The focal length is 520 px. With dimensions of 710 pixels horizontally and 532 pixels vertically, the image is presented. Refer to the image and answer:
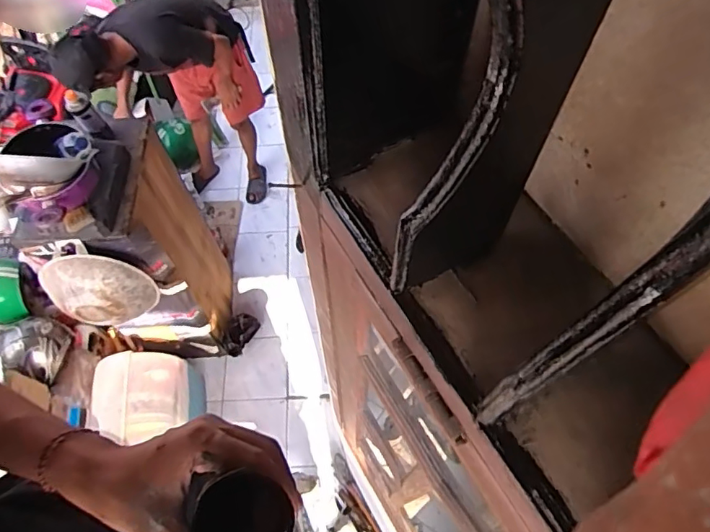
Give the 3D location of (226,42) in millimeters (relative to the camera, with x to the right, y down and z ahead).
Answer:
(-522, -910, 2116)

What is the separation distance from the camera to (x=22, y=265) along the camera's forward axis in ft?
6.668

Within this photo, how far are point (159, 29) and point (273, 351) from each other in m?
1.506

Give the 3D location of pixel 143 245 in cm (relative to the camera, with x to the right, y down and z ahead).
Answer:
(-62.8, -6.1, 154.4)

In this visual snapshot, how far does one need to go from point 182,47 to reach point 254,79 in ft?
1.825

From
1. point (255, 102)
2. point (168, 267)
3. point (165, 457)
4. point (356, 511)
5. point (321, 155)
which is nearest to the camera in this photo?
point (165, 457)

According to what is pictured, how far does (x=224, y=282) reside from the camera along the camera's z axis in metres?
2.369

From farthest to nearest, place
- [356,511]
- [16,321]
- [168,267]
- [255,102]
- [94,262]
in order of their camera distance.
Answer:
[255,102]
[356,511]
[16,321]
[168,267]
[94,262]

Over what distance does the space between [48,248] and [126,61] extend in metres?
0.836

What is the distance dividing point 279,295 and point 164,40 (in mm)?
1341

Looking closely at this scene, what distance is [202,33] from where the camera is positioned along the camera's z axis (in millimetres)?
1901

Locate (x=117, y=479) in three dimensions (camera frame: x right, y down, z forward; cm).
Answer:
(-15.1, 13.6, 33.0)

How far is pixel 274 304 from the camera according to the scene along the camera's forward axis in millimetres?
2724

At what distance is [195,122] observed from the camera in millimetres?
2734

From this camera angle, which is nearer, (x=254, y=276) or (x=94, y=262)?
(x=94, y=262)

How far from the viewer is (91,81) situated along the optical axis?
6.204 ft

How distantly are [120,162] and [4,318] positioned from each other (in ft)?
2.637

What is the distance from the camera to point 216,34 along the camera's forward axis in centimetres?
201.0

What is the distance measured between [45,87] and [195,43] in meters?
0.809

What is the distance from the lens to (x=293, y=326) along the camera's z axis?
265.8 cm

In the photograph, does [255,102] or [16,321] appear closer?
[16,321]

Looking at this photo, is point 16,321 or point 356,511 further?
point 356,511

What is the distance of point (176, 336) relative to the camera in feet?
6.991
